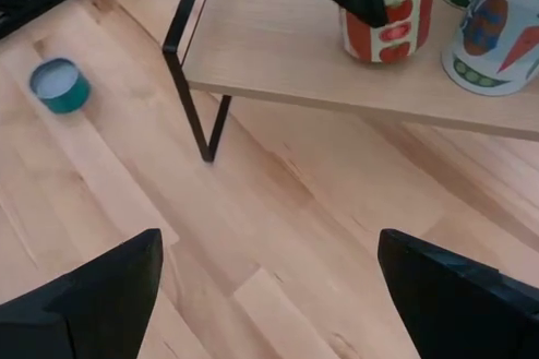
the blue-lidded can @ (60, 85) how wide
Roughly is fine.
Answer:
About 7 centimeters across.
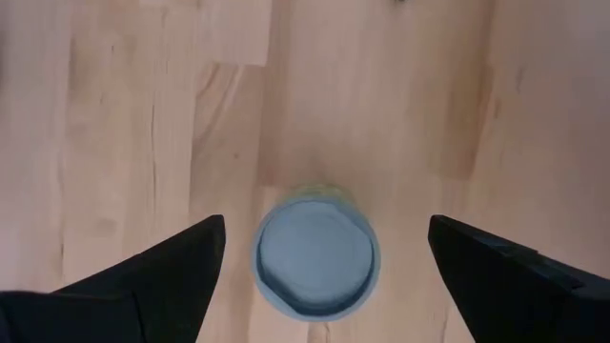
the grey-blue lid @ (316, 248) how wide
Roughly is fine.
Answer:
About 6 centimeters across.
